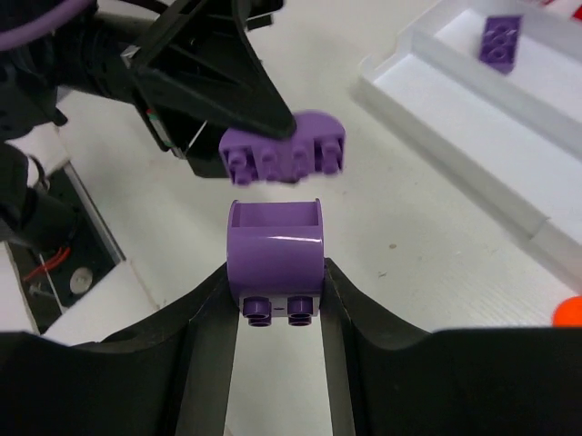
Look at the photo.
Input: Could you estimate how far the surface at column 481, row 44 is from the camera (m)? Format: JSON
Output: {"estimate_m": 0.335}
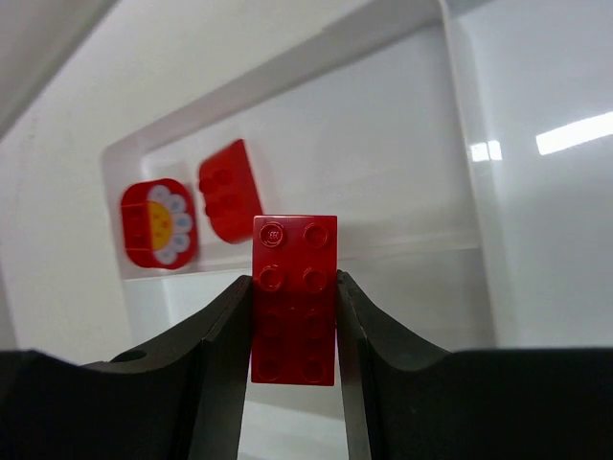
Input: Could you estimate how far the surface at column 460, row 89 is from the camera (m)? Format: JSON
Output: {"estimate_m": 0.165}
